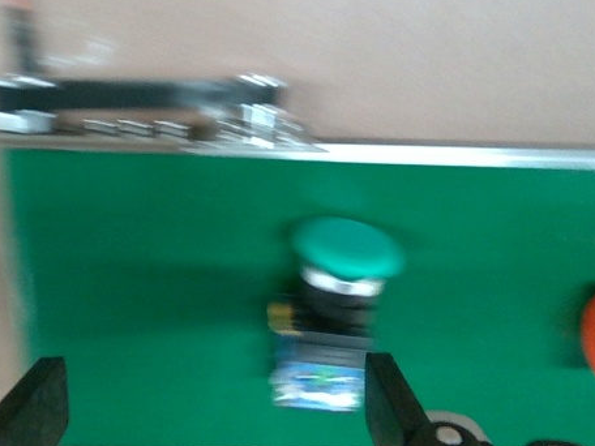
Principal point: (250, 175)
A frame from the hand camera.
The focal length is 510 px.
**Report the vector from the camera to the green-capped button as three numbers in inches, with axes x forward, y left, z up.**
[8.2, -1.7, -1.2]

